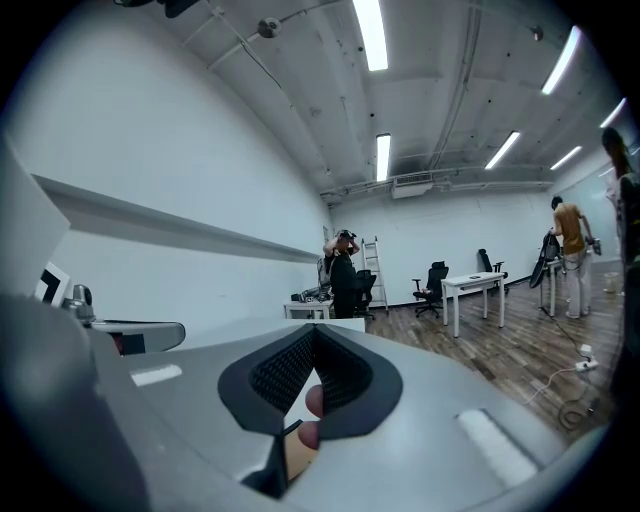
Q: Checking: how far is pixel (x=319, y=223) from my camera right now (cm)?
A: 312.1
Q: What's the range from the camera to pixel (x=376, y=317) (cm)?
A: 285.9
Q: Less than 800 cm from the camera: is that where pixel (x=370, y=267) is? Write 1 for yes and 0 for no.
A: 1
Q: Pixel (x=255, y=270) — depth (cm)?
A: 142.6
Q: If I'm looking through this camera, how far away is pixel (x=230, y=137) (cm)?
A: 108.2
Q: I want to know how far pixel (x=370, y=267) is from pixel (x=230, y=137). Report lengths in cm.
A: 356.4
